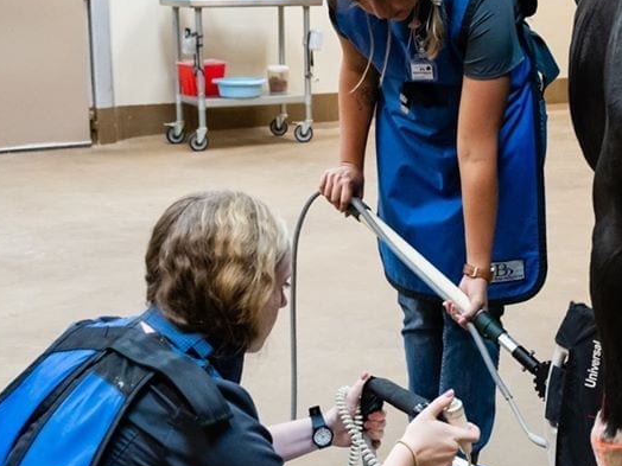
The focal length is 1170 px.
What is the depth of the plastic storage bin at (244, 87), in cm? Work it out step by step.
Opposite edges: (217, 87), (266, 87)
Real size ≈ 30.9 cm
Size in the image = 266 - 217 = 49 px
Distance = focal length · real size / size in the image = 1170 · 30.9 / 49 = 737.8 cm
